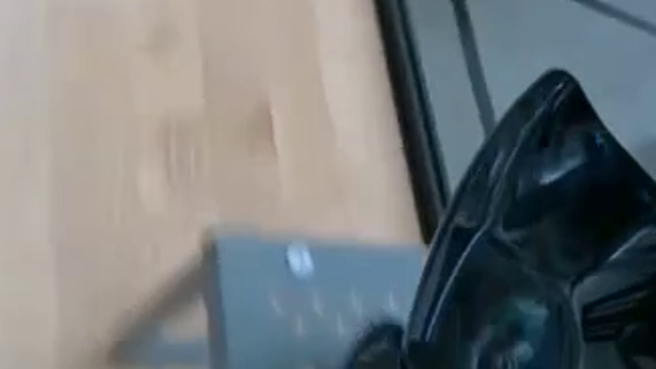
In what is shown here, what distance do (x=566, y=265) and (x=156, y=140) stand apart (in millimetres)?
308

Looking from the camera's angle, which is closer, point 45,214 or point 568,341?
point 568,341

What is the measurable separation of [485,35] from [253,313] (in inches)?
84.53

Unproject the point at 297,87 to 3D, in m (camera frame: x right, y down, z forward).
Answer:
(-0.021, -0.068, 0.474)

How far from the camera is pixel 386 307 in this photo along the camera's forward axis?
0.768 feet

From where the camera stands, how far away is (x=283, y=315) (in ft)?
0.689

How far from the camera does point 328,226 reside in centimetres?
43.4

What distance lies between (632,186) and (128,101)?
1.054ft

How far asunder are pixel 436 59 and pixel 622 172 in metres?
1.938

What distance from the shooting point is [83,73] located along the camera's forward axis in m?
0.388

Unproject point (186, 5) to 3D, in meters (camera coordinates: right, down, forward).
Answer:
(-0.095, -0.119, 0.453)

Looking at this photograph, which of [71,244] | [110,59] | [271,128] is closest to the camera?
[71,244]

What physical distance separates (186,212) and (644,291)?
28.9cm

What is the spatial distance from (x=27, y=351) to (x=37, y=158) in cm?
10.5

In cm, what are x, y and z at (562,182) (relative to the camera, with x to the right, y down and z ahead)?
(4.6, 0.0, 12.9)

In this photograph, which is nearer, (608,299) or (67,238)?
(608,299)

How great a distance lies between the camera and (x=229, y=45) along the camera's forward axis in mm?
457

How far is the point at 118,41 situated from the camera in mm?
410

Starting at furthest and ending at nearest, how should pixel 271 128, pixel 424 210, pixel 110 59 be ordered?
pixel 424 210, pixel 271 128, pixel 110 59

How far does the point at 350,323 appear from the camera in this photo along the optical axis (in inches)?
8.72

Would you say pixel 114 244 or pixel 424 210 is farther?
pixel 424 210

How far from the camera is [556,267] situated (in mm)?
127

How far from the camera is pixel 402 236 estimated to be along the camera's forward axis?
0.464 m
